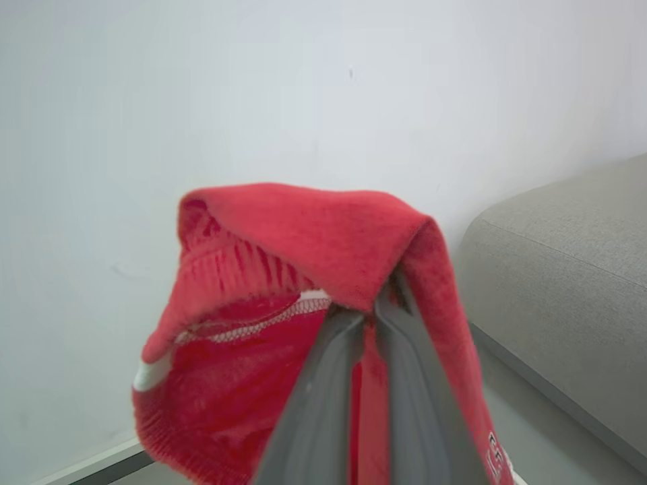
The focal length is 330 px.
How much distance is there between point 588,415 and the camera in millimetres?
455

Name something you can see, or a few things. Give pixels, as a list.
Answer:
- red cloth (298, 269)

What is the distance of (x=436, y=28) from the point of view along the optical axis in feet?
1.78

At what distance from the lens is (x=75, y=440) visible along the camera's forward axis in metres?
0.55

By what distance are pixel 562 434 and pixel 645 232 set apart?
0.36 meters

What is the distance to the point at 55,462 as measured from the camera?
0.55 meters

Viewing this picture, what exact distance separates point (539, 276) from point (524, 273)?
0.03m

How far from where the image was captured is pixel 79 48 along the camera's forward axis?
0.37 meters

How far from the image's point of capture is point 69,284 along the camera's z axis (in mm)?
462

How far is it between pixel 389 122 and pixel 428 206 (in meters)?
0.21

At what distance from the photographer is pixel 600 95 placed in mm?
801

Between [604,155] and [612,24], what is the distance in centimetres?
37.9

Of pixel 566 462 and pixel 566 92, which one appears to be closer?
pixel 566 462

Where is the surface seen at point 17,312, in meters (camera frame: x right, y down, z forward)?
(-0.383, 0.088, 0.448)

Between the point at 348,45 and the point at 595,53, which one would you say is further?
the point at 595,53

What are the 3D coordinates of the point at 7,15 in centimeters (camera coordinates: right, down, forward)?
(-31.9, -22.8, 33.9)

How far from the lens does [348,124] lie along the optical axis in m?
0.54
